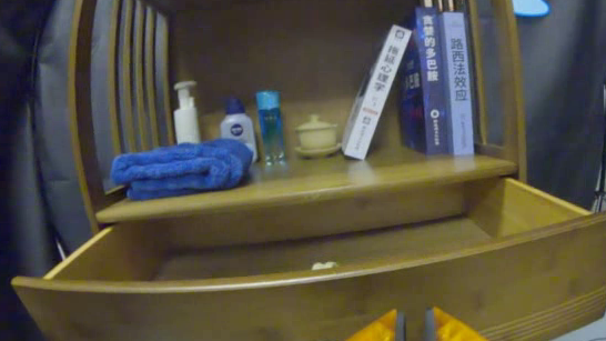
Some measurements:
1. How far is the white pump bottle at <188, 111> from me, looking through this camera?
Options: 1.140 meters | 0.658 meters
0.658 meters
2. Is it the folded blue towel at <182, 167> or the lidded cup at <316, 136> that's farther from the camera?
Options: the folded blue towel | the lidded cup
the lidded cup
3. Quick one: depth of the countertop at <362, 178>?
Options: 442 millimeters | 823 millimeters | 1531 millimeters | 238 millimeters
442 millimeters
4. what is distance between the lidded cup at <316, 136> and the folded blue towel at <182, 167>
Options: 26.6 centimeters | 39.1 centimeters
26.6 centimeters
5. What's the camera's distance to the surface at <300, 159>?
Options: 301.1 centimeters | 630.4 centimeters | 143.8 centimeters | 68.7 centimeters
68.7 centimeters
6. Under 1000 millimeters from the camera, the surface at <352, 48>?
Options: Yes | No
Yes
